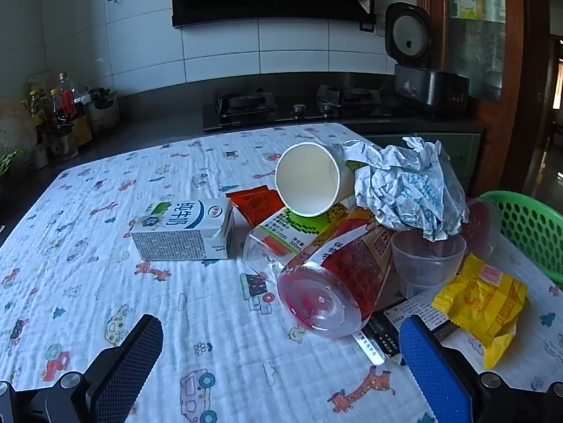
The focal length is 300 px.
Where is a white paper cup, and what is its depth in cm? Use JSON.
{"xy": [312, 180], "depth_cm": 27.3}
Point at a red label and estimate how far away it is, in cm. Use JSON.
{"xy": [344, 276], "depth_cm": 18.6}
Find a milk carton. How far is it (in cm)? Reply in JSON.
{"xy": [183, 229], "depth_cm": 28.8}
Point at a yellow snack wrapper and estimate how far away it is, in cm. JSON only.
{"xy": [481, 301], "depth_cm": 18.7}
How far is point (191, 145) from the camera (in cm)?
65.1
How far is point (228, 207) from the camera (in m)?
0.320
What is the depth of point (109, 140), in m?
0.852
